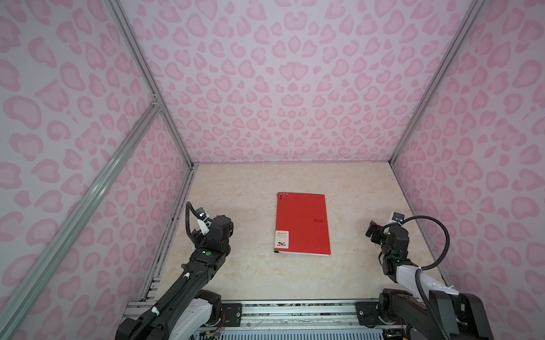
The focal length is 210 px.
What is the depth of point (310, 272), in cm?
84.6
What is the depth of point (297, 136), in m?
1.135
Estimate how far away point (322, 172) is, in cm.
119.7
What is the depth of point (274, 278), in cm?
83.6
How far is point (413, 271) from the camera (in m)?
0.584
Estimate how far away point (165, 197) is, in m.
1.045
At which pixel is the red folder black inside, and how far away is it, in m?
(302, 226), 0.963 m
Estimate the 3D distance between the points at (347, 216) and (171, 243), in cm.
81.6
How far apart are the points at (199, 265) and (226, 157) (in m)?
0.773
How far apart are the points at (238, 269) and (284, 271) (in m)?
0.188
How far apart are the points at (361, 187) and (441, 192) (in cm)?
33.9
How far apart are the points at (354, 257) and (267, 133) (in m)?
0.721
